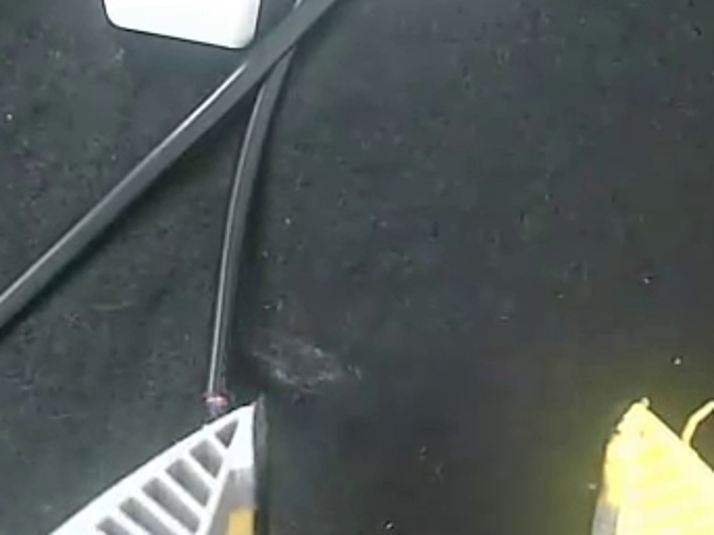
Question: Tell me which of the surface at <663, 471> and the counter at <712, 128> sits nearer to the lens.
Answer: the surface at <663, 471>

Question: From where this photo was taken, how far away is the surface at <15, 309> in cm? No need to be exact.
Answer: approximately 17 centimetres

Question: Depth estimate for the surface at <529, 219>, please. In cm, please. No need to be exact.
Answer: approximately 19 centimetres

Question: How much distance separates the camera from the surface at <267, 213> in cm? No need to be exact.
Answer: approximately 19 centimetres

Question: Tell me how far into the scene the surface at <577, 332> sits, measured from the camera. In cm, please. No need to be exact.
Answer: approximately 19 centimetres

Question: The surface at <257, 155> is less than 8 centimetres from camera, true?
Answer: no

